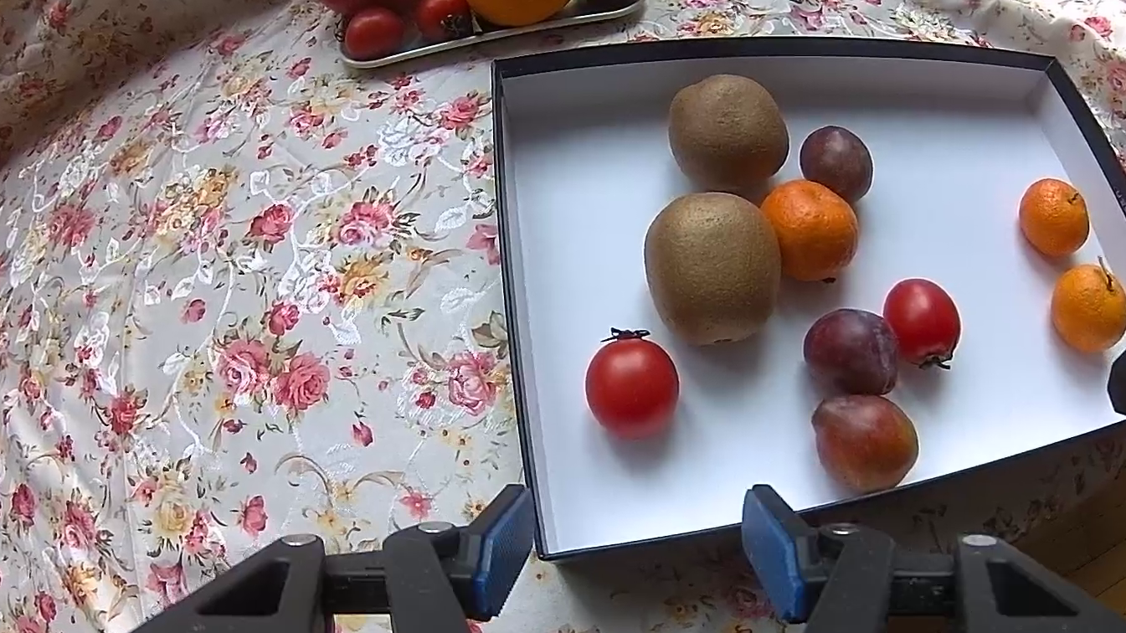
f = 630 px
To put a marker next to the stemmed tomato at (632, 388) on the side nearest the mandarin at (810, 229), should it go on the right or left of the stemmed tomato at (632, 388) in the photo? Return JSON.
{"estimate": "right"}
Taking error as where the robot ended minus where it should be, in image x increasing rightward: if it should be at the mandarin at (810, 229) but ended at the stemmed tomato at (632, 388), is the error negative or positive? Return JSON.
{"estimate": "negative"}
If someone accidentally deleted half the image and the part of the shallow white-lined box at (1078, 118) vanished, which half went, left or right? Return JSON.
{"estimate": "right"}
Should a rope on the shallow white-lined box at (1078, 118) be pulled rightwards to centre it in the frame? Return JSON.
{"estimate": "no"}
